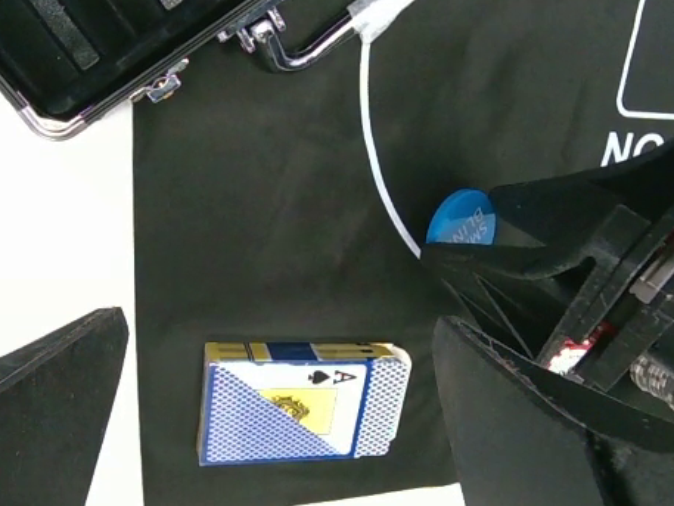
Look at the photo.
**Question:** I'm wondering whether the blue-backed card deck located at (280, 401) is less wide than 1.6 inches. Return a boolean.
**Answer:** False

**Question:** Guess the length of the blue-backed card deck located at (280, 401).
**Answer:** ~4.5 inches.

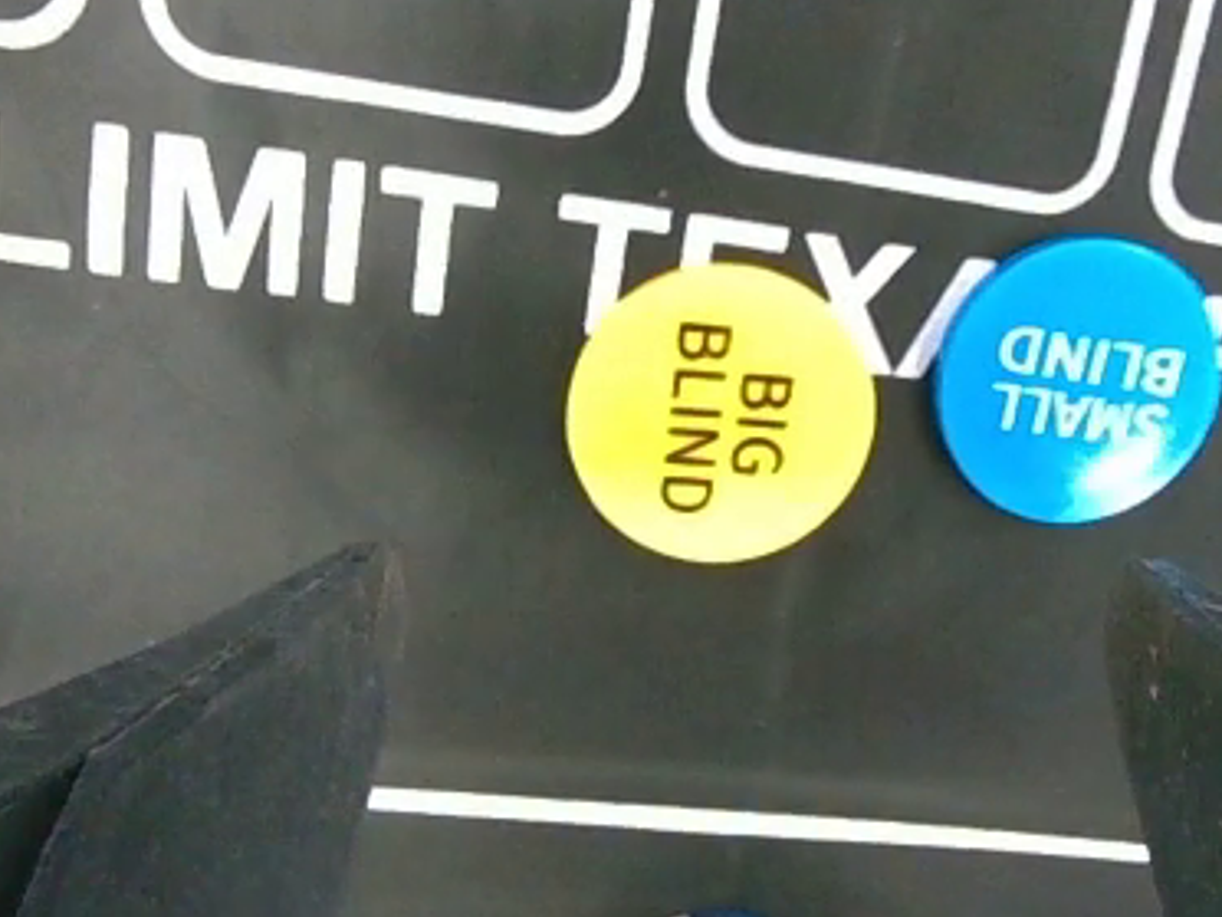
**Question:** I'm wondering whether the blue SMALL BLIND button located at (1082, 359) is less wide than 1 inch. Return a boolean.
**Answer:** False

